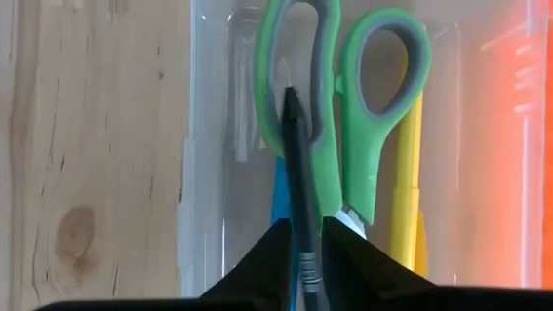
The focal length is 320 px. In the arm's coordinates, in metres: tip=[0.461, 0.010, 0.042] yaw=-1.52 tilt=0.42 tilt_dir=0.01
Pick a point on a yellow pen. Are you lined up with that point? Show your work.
Yellow pen: at (405, 195)
Going straight down, the gripper lands at: (304, 229)
Gap right in the image ≈ 0.047 m
Gap up in the image ≈ 0.012 m
Image right, in the arm's axes = (cos(yaw), sin(yaw)) = (cos(-1.52), sin(-1.52)) = (0.051, -0.999)
Image up, in the arm's axes = (-sin(yaw), cos(yaw)) = (0.999, 0.051)
Move = gap right × image right + gap up × image up = 0.047 × (0.051, -0.999) + 0.012 × (0.999, 0.051) = (0.014, -0.046) m
Target = tip + move = (0.461, 0.010) + (0.014, -0.046) = (0.475, -0.036) m
Length of the move = √(0.014² + (-0.046)²) = 0.048 m
Lined up (within 0.02 m)? 0.048 ≥ 0.02, so no
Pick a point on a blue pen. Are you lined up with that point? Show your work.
Blue pen: at (283, 195)
Going straight down, the gripper lands at: (304, 229)
Gap right in the image ≈ -0.007 m
Gap up in the image ≈ 0.011 m
Image right, in the arm's axes = (cos(yaw), sin(yaw)) = (cos(-1.52), sin(-1.52)) = (0.051, -0.999)
Image up, in the arm's axes = (-sin(yaw), cos(yaw)) = (0.999, 0.051)
Move = gap right × image right + gap up × image up = -0.007 × (0.051, -0.999) + 0.011 × (0.999, 0.051) = (0.011, 0.008) m
Target = tip + move = (0.461, 0.010) + (0.011, 0.008) = (0.472, 0.018) m
Length of the move = √(0.011² + 0.008²) = 0.014 m
Lined up (within 0.02 m)? 0.014 < 0.02, so yes
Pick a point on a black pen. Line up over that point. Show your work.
Black pen: at (296, 167)
Going straight down, the gripper lands at: (304, 229)
Gap right in the image ≈ -0.003 m
Gap up in the image ≈ 0.021 m
Image right, in the arm's axes = (cos(yaw), sin(yaw)) = (cos(-1.52), sin(-1.52)) = (0.051, -0.999)
Image up, in the arm's axes = (-sin(yaw), cos(yaw)) = (0.999, 0.051)
Move = gap right × image right + gap up × image up = -0.003 × (0.051, -0.999) + 0.021 × (0.999, 0.051) = (0.021, 0.004) m
Target = tip + move = (0.461, 0.010) + (0.021, 0.004) = (0.482, 0.014) m
Length of the move = √(0.021² + 0.004²) = 0.021 m
Lined up before the move (within 0.02 m)? 0.021 ≥ 0.02, so no
